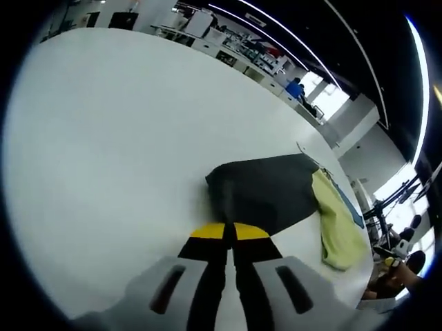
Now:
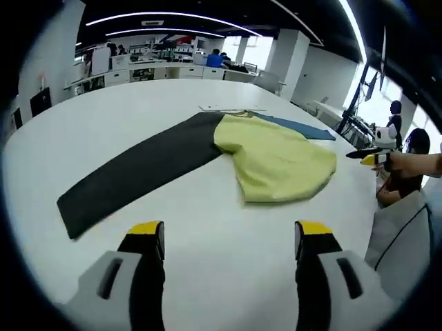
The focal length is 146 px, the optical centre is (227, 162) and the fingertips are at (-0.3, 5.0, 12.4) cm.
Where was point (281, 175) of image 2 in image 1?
[342, 249]
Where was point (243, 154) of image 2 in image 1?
[333, 222]
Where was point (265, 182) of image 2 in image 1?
[337, 252]
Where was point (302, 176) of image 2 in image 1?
[349, 255]
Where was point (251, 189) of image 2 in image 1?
[331, 254]
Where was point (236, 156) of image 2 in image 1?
[326, 219]
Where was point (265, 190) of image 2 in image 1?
[335, 258]
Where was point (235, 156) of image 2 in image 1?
[324, 217]
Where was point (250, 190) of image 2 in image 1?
[330, 255]
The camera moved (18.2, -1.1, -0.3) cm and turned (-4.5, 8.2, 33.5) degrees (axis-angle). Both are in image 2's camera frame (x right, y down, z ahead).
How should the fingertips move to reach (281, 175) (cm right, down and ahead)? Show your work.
Same point in image 1: (342, 249)
Lens distortion: too large to triangulate
Depth ≈ 25.9 cm
Right of the camera ≈ 10.0 cm
Down from the camera ≈ 2.5 cm
From the fingertips = (right, down, depth) − fingertips = (10.0, 2.5, 25.9) − (-0.3, 5.0, 12.4) = (10.3, -2.5, 13.5) cm
Would the fingertips close on that exact spot? no
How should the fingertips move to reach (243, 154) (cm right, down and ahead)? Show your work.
Same point in image 1: (333, 222)
Lens distortion: too large to triangulate
Depth ≈ 25.4 cm
Right of the camera = (x − centre x) × depth ÷ focal length = (243 − 227) × 25.4 ÷ 146 = 2.8 cm
Down from the camera = (y − centre y) × depth ÷ focal length = (154 − 162) × 25.4 ÷ 146 = -1.4 cm
From the fingertips = (right, down, depth) − fingertips = (2.8, -1.4, 25.4) − (-0.3, 5.0, 12.4) = (3.1, -6.4, 13.0) cm
Would the fingertips close on that exact spot? no
